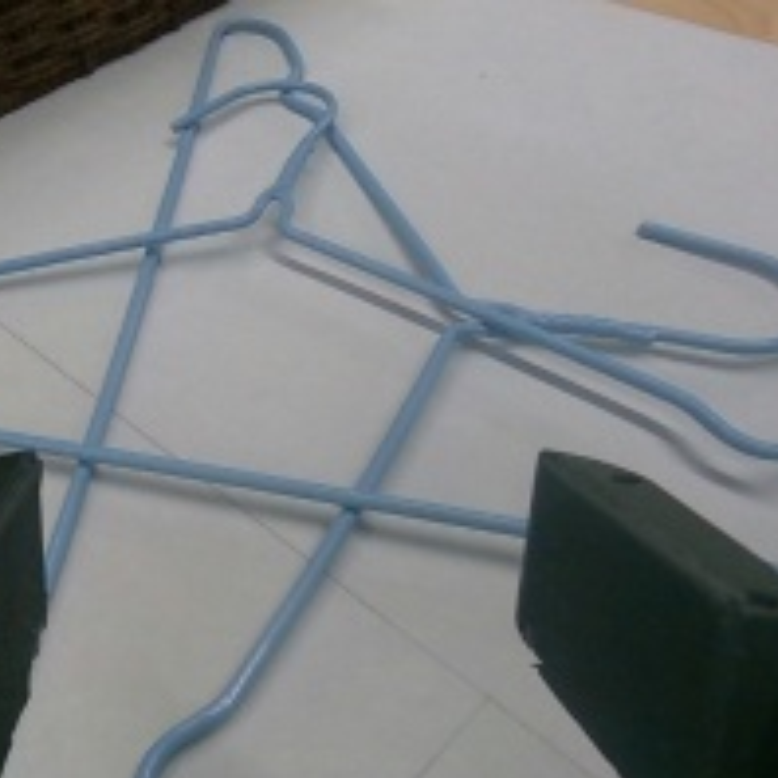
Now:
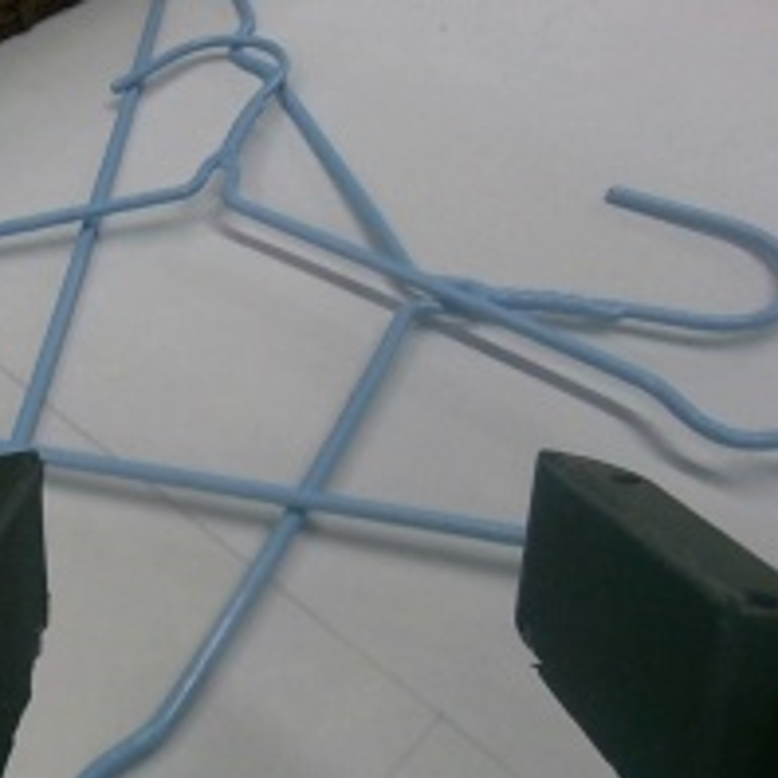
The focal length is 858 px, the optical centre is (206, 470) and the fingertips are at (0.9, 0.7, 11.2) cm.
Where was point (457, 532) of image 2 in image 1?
[503, 531]
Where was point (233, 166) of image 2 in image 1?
[287, 199]
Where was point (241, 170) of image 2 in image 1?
[295, 203]
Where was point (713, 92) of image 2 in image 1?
[737, 136]
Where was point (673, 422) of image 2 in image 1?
[705, 435]
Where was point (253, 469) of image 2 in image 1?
[309, 472]
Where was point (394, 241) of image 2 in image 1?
[439, 269]
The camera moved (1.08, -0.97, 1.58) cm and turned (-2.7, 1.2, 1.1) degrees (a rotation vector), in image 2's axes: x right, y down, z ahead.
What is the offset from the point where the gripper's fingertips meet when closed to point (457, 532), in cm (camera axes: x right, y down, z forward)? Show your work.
Same point in image 1: (503, 531)
Lens distortion: small
Corrected for the turn = (503, 531) rotated by (2.7, -1.2, -1.1) degrees = (483, 485)
Parallax in y = 485 - 532 = -47 px
Pixels from centre = 485 - 470 = 15 px
Depth = (focal length * move down - pixels from centre * move ahead) / parallax = (858 * (-0.97) - 15 * 1.58) / (-47) = (-832.26 - 23.7) / (-47) = -855.96 / (-47) = 18.2 cm
Right of the camera = (x - centre x) * depth / focal length = (457 - 206) * 18.2 / 858 = 5.3 cm
Down from the camera = (y - centre y) * depth / focal length = (532 - 470) * 18.2 / 858 = 1.3 cm
From the fingertips = (right, down, depth) - fingertips = (5.3, 1.3, 18.2) - (0.9, 0.7, 11.2) = (4.4, 0.6, 7.0) cm
Is that point where the fingertips would close? no
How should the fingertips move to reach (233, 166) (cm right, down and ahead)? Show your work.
Same point in image 1: (287, 199)
Lens distortion: small
Corrected for the turn = (287, 199) rotated by (2.7, -1.2, -1.1) degrees = (264, 153)
Parallax in x = 264 - 233 = 31 px
Pixels from centre = 264 - 206 = 58 px
Depth = (focal length * move right - pixels from centre * move ahead) / parallax = (858 * 1.08 - 58 * 1.58) / 31 = (926.64 - 91.64) / 31 = 835 / 31 = 26.9 cm
Right of the camera = (x - centre x) * depth / focal length = (233 - 206) * 26.9 / 858 = 0.8 cm
Down from the camera = (y - centre y) * depth / focal length = (166 - 470) * 26.9 / 858 = -9.5 cm
From the fingertips = (right, down, depth) - fingertips = (0.8, -9.5, 26.9) - (0.9, 0.7, 11.2) = (-0.1, -10.2, 15.7) cm
Is that point where the fingertips would close? no
